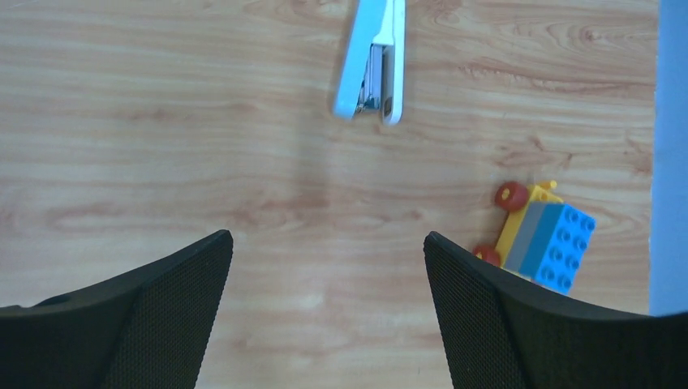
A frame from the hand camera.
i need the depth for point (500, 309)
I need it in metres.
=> Approximately 0.079 metres.
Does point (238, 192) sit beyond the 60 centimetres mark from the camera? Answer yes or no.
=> No.
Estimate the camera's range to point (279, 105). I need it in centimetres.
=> Approximately 28.8 centimetres.
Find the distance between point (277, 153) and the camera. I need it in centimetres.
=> Approximately 28.8 centimetres.
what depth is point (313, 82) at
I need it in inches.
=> Approximately 11.6 inches.
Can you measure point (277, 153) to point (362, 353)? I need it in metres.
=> Approximately 0.187 metres.
